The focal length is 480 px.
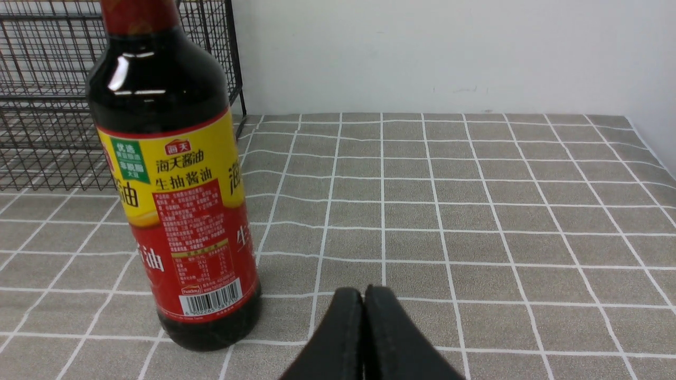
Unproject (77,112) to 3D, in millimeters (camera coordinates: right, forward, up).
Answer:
(-316, 563, 101)

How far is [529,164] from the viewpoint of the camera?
1.594ft

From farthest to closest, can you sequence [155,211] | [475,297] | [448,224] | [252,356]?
[448,224]
[475,297]
[252,356]
[155,211]

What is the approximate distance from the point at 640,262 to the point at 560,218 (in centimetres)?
6.8

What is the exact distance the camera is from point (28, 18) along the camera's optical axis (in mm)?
363

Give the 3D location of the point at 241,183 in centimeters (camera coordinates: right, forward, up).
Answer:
(-6.0, 26.9, 0.9)

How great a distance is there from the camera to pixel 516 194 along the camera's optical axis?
0.443 metres

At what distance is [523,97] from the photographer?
1.868 feet

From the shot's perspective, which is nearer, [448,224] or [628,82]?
[448,224]

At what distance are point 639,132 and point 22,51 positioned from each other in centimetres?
73.5

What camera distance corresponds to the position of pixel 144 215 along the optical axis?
9.31 inches

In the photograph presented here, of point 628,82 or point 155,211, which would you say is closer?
point 155,211

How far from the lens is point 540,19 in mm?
518

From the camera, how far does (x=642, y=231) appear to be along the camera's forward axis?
39.8 cm

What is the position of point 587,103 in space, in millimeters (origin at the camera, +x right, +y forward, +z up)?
(284, 571, 113)

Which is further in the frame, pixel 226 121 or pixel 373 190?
pixel 373 190

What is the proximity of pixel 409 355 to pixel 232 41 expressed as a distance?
510 mm

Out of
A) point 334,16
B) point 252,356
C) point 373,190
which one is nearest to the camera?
point 252,356

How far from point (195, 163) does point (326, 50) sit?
35.4cm

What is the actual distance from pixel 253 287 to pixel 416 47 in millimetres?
356

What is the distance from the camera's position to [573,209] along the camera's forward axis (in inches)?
16.67

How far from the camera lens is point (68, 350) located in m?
0.304

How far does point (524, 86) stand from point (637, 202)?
7.71 inches
